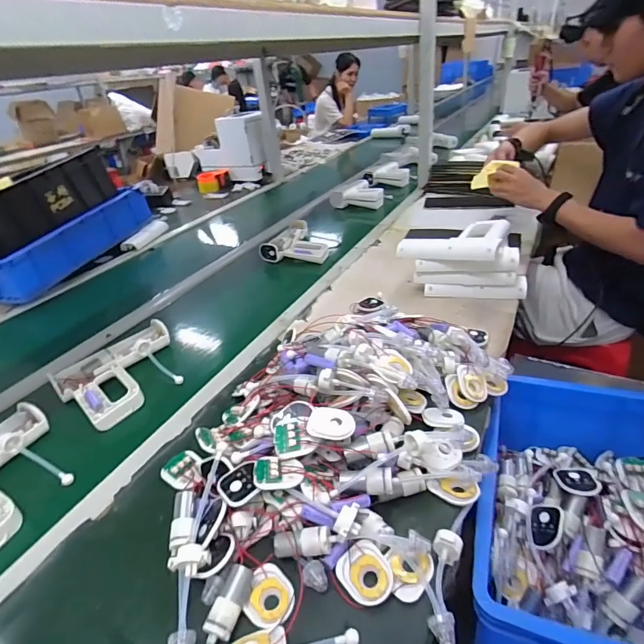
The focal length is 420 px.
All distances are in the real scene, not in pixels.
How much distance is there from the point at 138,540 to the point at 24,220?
1.007 metres

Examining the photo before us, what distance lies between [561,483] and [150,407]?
0.688 meters

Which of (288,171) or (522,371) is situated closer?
(522,371)

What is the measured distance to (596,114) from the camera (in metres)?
1.122

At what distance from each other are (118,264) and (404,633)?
1228 mm

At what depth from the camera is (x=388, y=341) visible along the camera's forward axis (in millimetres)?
609

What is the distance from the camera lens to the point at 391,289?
3.175 ft

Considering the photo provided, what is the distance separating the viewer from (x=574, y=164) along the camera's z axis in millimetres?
1235

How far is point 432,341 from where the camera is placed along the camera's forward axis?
690mm

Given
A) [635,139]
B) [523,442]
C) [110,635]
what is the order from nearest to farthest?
[110,635] → [523,442] → [635,139]

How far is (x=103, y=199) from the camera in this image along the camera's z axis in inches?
52.01

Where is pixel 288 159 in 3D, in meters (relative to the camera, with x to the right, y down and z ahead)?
(-0.175, -0.860, 2.192)

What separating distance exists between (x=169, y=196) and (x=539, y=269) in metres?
1.418

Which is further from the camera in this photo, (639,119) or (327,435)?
(639,119)

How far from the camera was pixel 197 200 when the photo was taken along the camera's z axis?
1.802 meters

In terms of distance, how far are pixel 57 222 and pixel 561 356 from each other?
1459mm

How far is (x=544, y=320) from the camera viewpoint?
45.49 inches

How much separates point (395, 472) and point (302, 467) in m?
0.119

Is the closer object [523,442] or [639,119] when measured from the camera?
[523,442]

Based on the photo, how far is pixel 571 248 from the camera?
113.5 centimetres

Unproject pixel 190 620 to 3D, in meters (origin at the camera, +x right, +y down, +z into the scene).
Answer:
(-0.127, 0.289, 0.402)

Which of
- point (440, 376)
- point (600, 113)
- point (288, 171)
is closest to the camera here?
point (440, 376)

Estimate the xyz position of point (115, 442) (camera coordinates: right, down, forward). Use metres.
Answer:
(-0.364, 0.213, 0.732)
